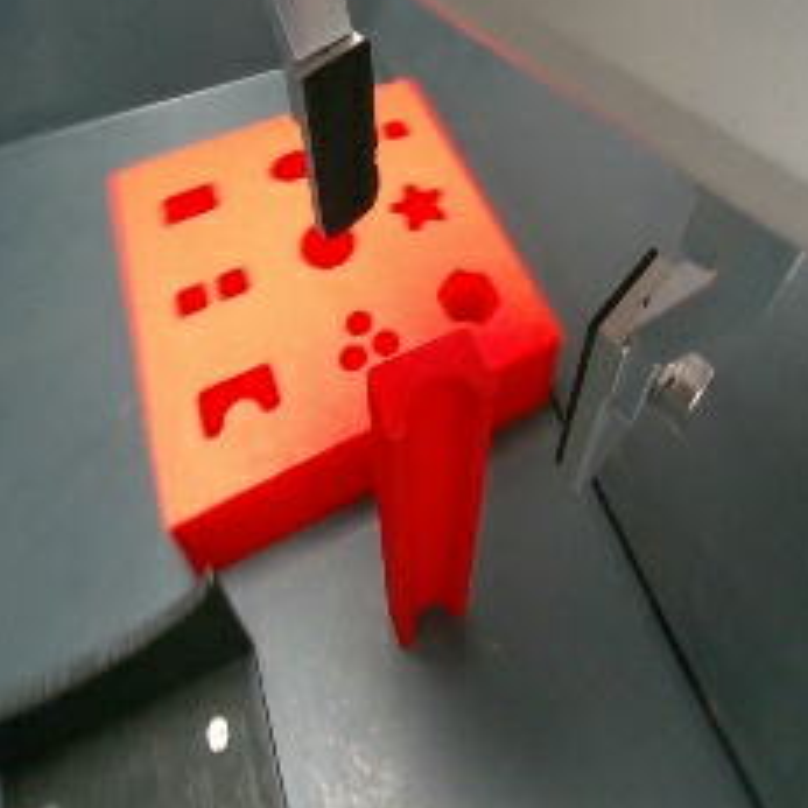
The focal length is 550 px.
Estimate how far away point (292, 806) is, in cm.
25.6
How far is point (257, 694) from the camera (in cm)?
27.1
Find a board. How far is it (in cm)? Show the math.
Location: (250, 306)
Edges: (136, 386), (489, 208)
Size in the image = √((489 − 136)² + (386 − 208)²) = 395 px
True size ≈ 23.2 cm
Distance from the camera = focal length × true size ÷ size in the image = 550 × 23.2 ÷ 395 = 32.3 cm
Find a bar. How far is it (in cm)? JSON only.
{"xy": [431, 480], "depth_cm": 21.7}
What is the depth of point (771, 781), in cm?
25.0
